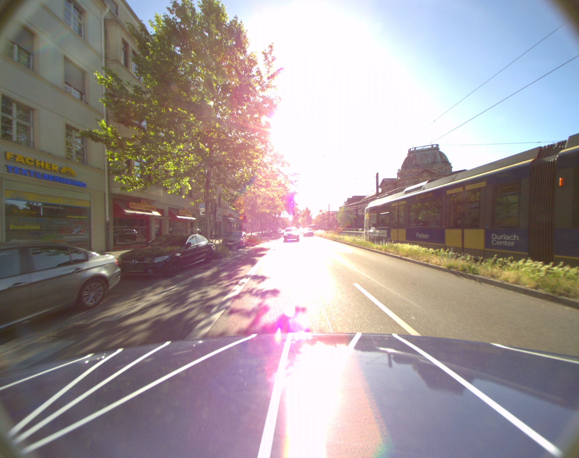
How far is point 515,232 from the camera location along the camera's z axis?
17.6ft

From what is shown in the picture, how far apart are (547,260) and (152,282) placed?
1083 cm

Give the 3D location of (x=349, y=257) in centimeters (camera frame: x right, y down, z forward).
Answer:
(297, 133, 1025)

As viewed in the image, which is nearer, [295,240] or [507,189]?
[507,189]

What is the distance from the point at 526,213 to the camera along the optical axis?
5082 millimetres

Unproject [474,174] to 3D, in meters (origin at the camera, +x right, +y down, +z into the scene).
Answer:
(6.13, -1.87, 6.77)

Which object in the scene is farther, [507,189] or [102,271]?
[507,189]

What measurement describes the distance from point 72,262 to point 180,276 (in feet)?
12.0

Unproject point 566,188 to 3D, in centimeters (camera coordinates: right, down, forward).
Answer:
(839, -131, 619)

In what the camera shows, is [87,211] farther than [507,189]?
Yes

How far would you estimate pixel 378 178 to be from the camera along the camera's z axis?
2238 cm

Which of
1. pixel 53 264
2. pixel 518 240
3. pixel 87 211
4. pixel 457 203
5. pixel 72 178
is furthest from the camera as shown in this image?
pixel 87 211

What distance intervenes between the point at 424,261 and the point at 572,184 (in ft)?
14.5

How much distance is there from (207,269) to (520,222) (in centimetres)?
1073

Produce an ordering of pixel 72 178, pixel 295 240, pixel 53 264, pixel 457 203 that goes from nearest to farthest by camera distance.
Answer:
pixel 53 264 < pixel 457 203 < pixel 72 178 < pixel 295 240

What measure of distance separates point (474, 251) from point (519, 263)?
1.24 m

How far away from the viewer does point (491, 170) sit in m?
6.20

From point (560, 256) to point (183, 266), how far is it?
415 inches

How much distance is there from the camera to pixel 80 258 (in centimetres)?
420

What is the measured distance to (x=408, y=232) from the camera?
10.1 metres

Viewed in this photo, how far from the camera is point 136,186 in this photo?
11.8 m

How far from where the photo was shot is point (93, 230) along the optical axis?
1166cm

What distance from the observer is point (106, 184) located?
40.6 feet
